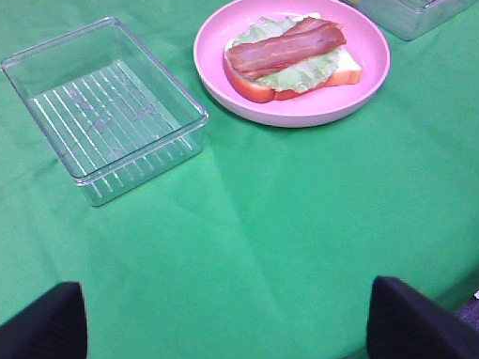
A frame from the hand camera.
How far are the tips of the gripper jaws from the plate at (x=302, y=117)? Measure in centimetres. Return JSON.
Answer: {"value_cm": 35.5}
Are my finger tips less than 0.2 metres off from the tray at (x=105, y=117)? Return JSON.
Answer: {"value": false}
